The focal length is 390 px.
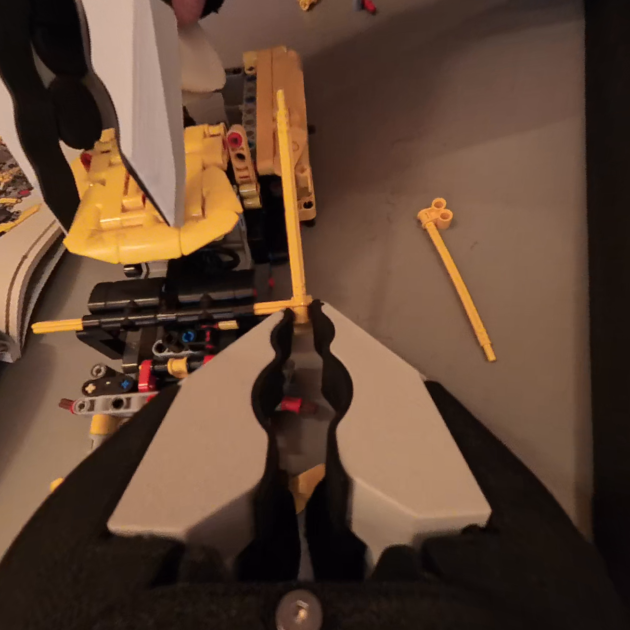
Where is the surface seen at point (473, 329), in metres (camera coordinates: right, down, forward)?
(0.075, 0.008, 0.186)

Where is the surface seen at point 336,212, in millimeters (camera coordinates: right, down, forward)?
(12, -57, 226)

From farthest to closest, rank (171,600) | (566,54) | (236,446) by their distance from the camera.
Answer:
(566,54) → (236,446) → (171,600)

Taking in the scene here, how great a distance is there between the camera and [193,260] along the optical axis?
17.0 cm

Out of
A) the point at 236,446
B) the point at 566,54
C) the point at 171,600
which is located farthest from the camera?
the point at 566,54

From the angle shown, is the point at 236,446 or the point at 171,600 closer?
the point at 171,600

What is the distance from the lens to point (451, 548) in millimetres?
59

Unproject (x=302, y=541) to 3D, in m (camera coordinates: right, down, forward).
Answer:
(-0.005, 0.093, 0.152)

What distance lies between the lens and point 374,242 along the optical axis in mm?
214

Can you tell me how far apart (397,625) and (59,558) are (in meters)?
0.051

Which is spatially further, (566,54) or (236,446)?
(566,54)

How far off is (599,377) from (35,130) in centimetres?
24.1

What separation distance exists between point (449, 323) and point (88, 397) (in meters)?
0.166

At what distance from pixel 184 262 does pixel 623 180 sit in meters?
0.212

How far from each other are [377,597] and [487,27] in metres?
0.349

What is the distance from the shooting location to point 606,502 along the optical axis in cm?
14.2

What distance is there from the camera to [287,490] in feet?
0.515

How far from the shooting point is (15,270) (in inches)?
8.04

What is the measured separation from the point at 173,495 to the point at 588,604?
0.066 metres

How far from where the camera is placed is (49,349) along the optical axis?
0.203 metres

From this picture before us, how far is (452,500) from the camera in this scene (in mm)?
66

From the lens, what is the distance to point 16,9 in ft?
0.452
